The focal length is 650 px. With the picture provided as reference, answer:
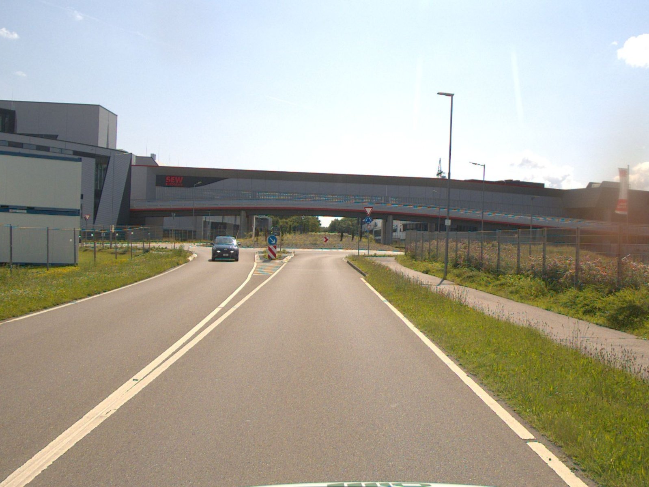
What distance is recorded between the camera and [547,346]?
7937mm

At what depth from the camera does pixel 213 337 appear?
9997mm

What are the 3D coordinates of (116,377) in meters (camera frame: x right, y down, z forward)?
(-2.24, 1.37, 7.12)

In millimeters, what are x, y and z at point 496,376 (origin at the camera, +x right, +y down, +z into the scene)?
(1877, 1381, 7110)

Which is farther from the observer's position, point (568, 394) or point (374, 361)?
point (374, 361)

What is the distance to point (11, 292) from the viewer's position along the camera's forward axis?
15277mm

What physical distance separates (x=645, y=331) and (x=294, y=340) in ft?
21.0

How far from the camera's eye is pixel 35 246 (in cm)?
3490

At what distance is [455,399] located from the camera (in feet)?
20.5

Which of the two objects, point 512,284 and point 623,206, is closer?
point 512,284

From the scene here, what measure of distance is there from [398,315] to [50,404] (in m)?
8.07

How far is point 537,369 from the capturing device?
706 centimetres

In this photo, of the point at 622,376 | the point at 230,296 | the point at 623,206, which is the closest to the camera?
the point at 622,376

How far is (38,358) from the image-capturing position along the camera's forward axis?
812 cm

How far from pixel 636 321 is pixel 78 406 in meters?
10.3

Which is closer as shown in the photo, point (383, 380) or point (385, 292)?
point (383, 380)

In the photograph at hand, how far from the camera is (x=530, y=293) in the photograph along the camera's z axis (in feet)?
60.5

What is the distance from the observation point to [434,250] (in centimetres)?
3841

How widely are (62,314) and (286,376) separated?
291 inches

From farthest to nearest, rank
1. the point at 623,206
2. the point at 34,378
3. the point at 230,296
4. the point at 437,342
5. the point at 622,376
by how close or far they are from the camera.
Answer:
1. the point at 623,206
2. the point at 230,296
3. the point at 437,342
4. the point at 34,378
5. the point at 622,376

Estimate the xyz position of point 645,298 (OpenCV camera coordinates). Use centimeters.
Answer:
(620, 102, 1245)

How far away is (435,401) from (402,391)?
37 cm

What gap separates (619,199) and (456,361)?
189ft
